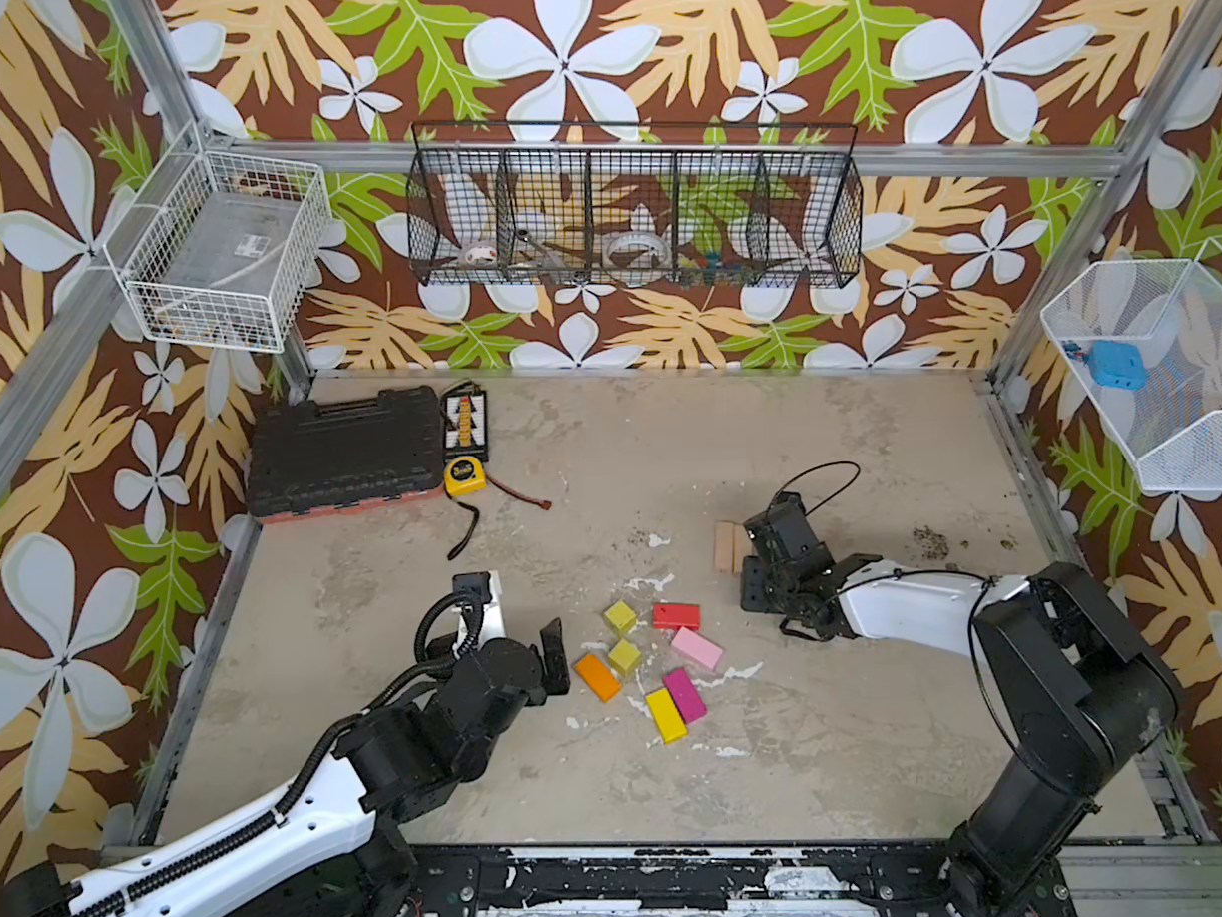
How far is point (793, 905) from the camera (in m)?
0.755
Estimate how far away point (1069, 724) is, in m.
0.469
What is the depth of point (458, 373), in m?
1.249
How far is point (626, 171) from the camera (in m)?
0.946
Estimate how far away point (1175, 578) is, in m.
0.880
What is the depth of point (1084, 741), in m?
0.466
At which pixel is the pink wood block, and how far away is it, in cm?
(687, 641), 92.2 cm
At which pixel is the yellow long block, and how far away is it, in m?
(667, 716), 0.871 m
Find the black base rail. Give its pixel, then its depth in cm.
(855, 886), 76.0 cm
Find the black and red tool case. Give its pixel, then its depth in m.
(307, 455), 1.071 m
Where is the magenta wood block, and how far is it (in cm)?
(691, 704), 87.9 cm
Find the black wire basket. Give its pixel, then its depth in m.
(537, 205), 1.009 m
